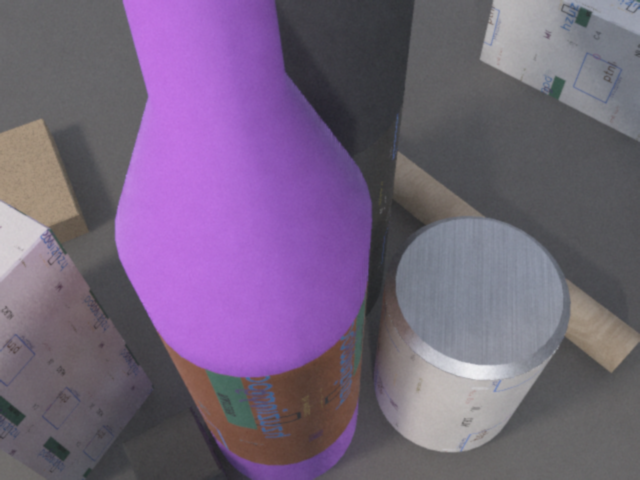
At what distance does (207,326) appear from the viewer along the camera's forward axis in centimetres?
18.6

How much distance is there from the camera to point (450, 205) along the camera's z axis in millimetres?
399

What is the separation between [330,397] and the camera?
25.9 centimetres

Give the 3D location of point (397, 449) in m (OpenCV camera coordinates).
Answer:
(0.039, 0.106, 0.352)

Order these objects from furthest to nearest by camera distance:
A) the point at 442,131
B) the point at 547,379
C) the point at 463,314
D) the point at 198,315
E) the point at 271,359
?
the point at 442,131 → the point at 547,379 → the point at 463,314 → the point at 271,359 → the point at 198,315

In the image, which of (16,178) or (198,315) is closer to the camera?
(198,315)

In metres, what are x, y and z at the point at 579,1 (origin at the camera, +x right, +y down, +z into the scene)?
(0.156, -0.143, 0.415)

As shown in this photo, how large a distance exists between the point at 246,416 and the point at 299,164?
4.69 inches

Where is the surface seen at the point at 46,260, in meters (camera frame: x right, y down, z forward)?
(-0.096, 0.007, 0.243)

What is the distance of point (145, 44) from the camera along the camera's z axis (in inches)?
5.35

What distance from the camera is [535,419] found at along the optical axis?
35.8 cm

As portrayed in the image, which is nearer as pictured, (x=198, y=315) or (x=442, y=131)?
(x=198, y=315)

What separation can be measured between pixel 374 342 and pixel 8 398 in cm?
19.2

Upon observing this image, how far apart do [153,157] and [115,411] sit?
216mm

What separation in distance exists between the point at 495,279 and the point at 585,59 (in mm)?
226

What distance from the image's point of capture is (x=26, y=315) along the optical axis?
9.71 inches

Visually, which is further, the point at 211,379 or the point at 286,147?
the point at 211,379

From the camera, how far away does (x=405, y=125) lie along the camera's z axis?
0.47 metres

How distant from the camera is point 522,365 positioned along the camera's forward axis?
0.853 feet

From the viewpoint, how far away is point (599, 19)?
1.344 feet

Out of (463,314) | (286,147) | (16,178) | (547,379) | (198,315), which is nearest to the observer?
(286,147)

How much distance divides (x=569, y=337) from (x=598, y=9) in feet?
0.64

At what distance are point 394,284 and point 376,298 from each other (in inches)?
4.51
